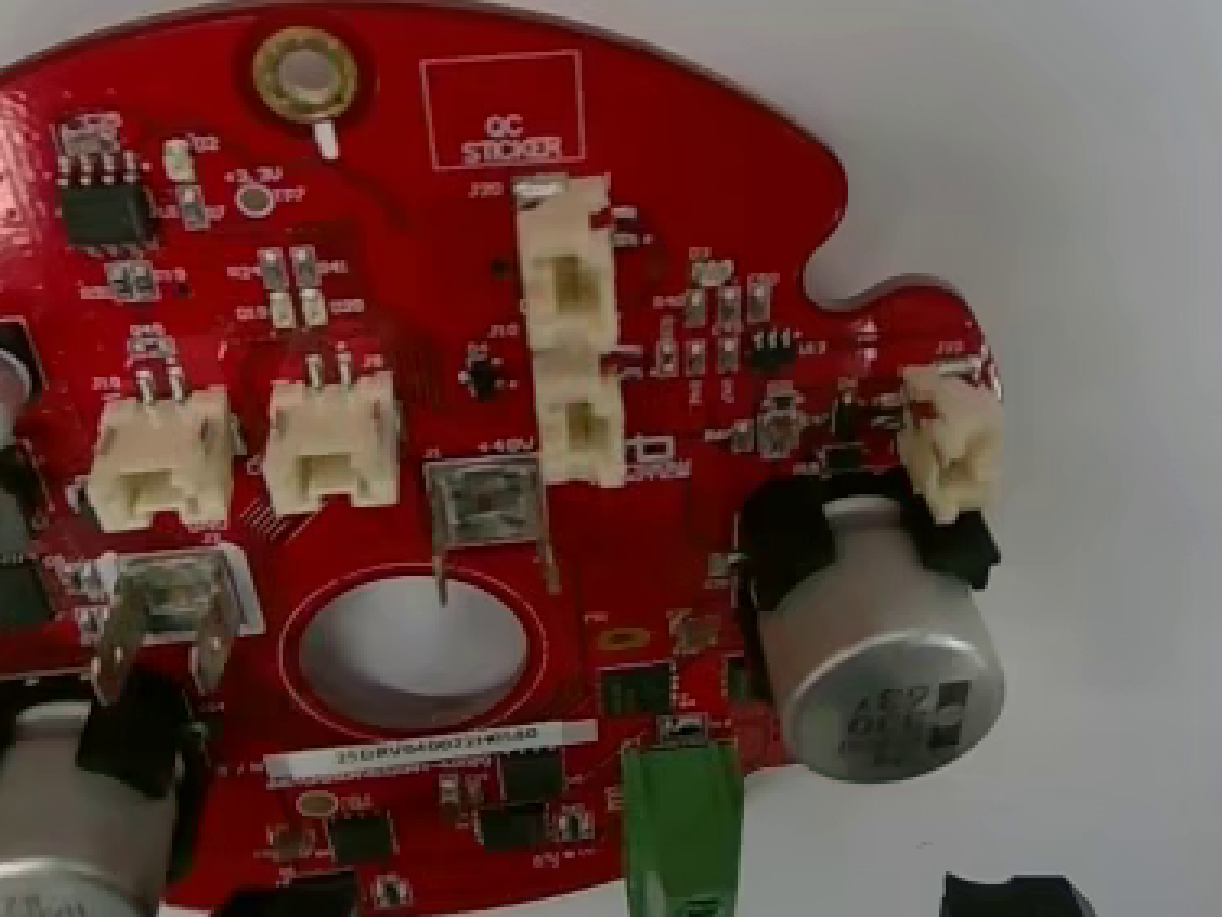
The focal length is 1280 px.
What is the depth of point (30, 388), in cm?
8.4
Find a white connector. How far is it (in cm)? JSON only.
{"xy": [141, 463], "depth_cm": 8.3}
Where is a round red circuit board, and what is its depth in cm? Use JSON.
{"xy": [401, 232], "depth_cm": 8.0}
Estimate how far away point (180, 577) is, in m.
0.093
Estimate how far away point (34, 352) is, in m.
0.082
